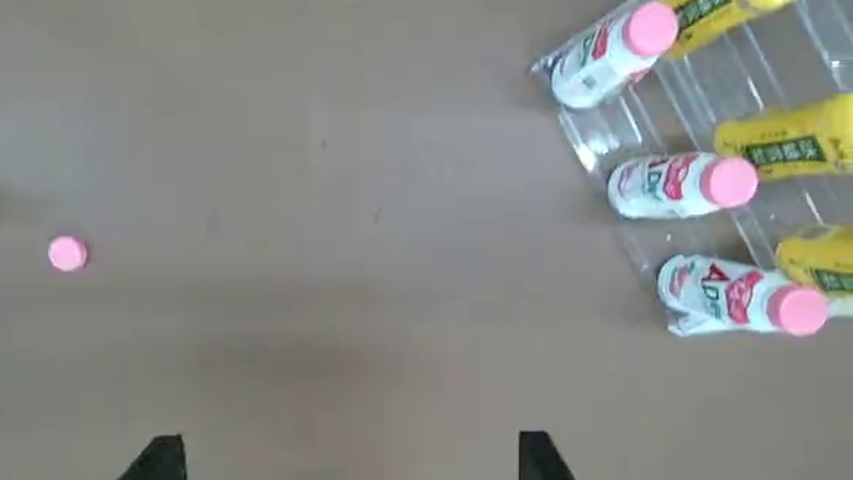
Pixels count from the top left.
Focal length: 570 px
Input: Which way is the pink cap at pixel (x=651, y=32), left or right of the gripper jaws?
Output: Right
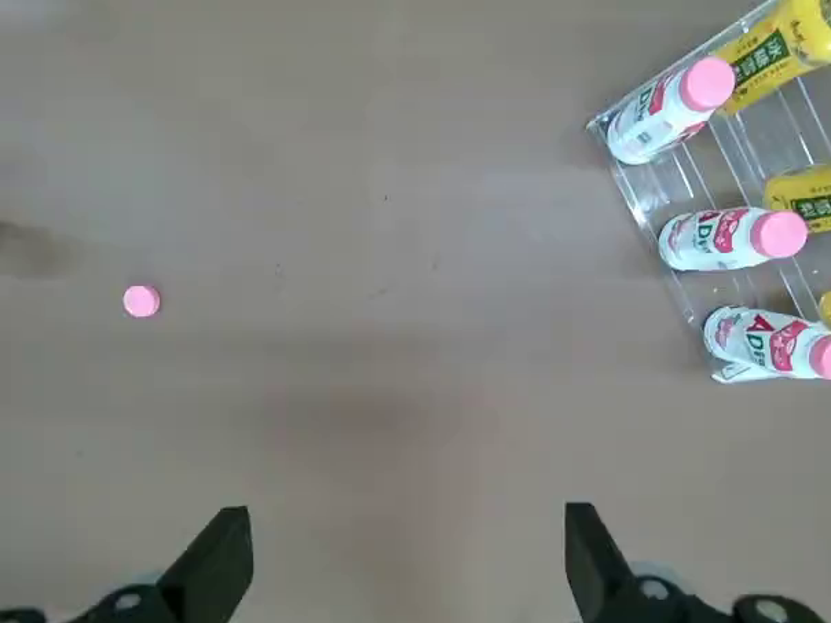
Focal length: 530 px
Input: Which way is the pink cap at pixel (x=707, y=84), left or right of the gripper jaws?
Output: Right
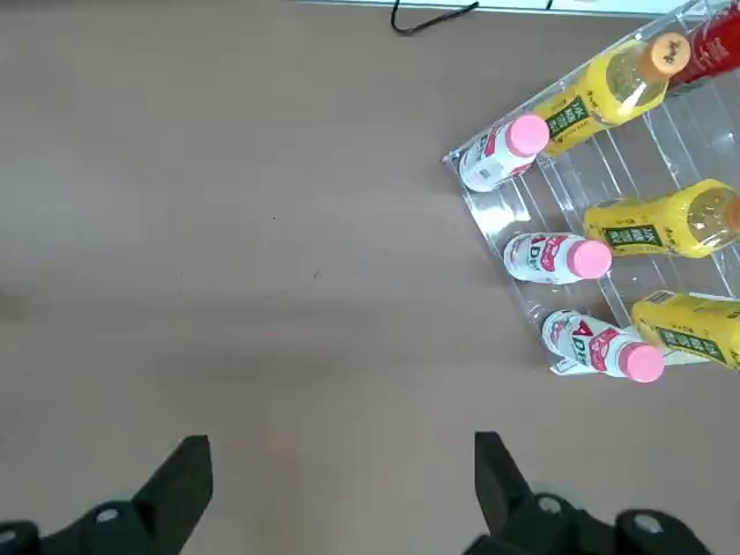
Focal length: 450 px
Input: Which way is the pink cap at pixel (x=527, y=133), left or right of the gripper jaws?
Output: Right
